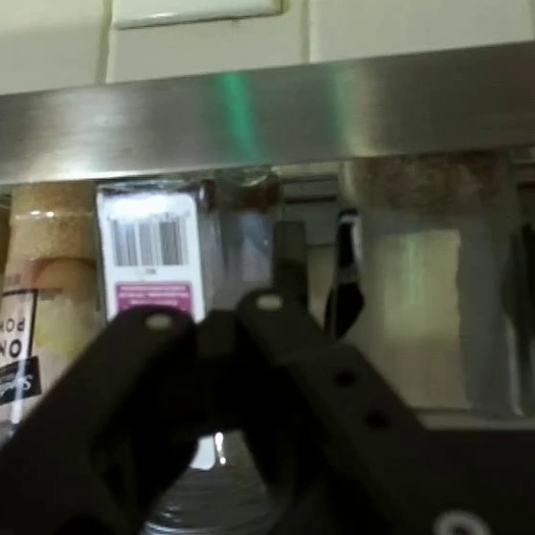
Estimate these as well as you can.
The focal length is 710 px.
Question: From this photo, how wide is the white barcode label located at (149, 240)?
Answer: 1.2 cm

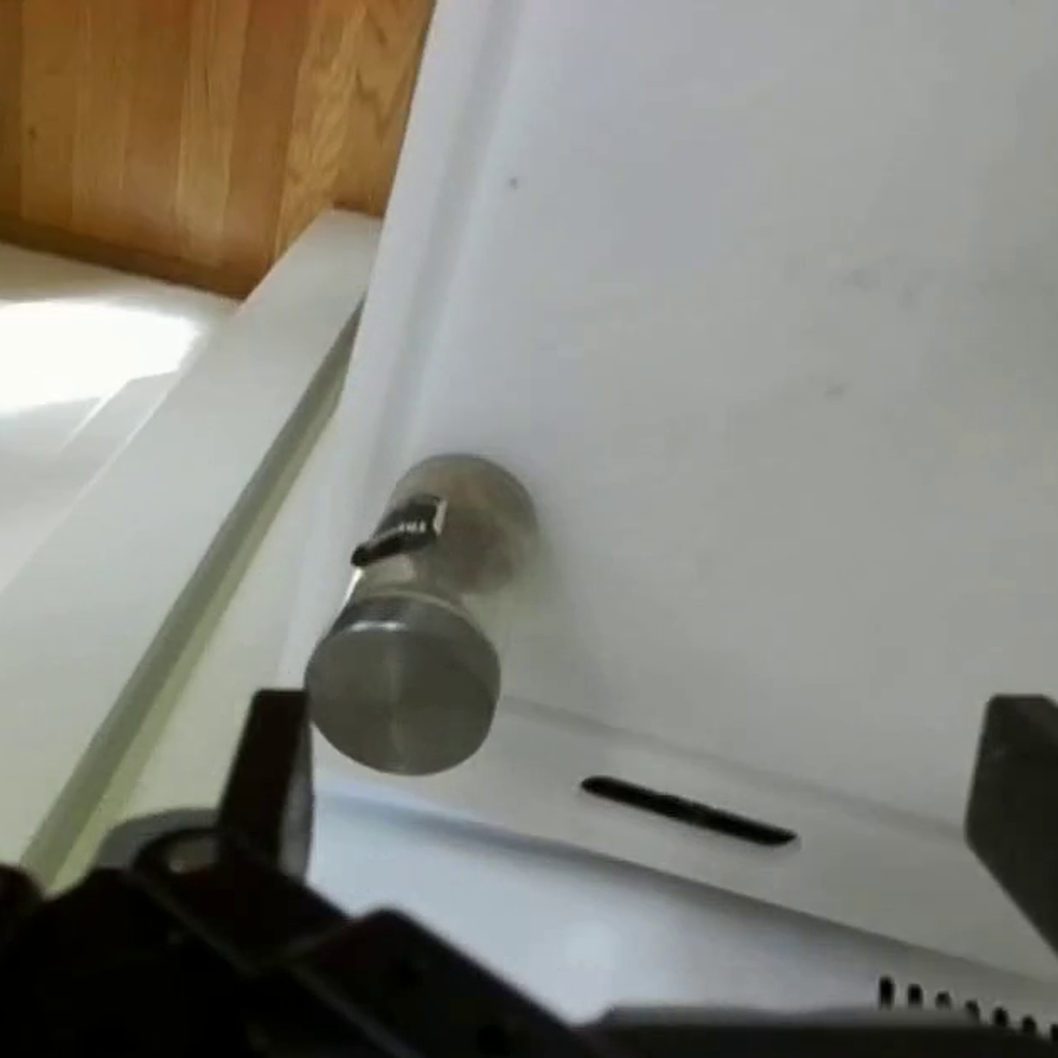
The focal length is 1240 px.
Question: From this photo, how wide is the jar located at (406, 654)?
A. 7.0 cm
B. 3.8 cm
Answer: B.

